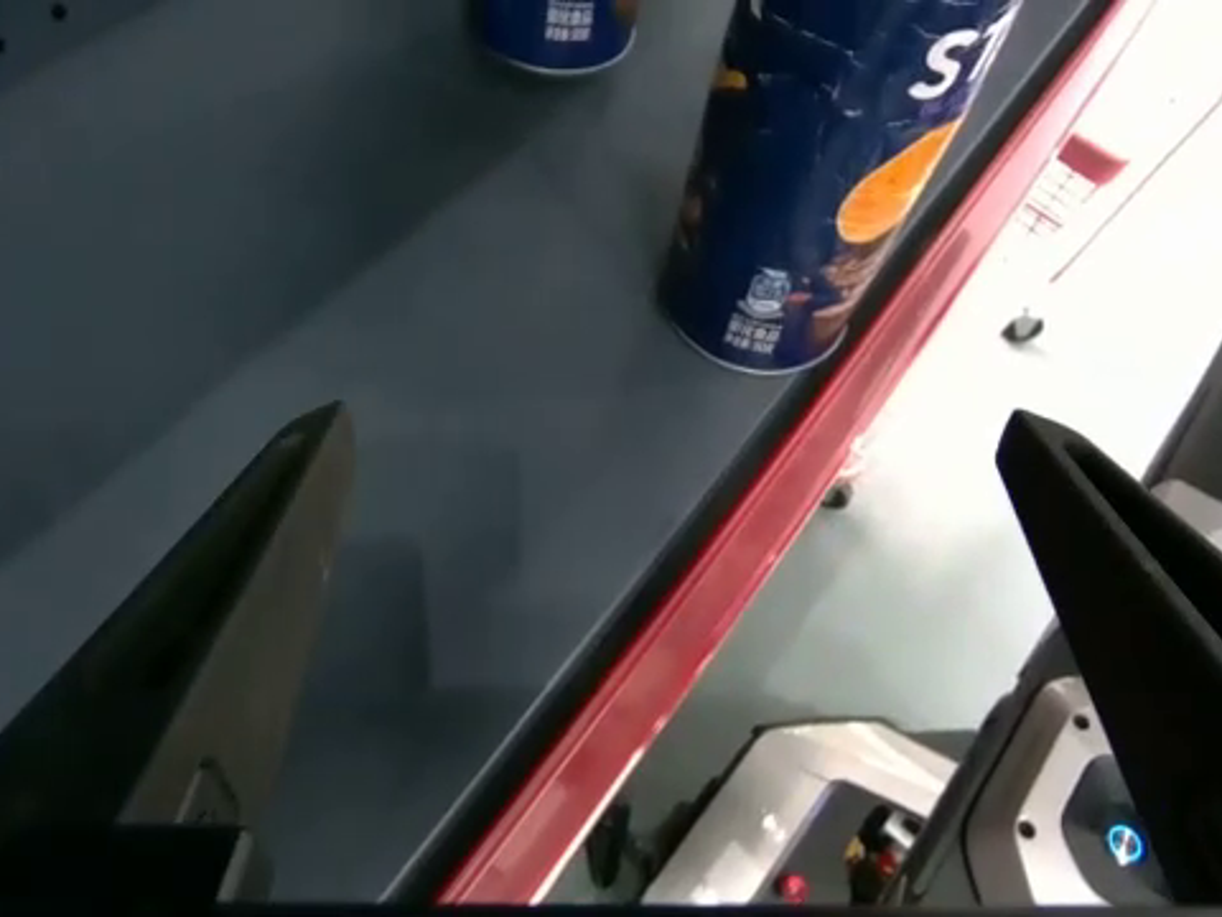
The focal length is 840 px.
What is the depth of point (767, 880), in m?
0.88
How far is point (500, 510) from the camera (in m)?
0.25
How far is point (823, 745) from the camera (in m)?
0.93
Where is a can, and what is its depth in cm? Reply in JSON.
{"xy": [843, 85], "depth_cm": 19.6}
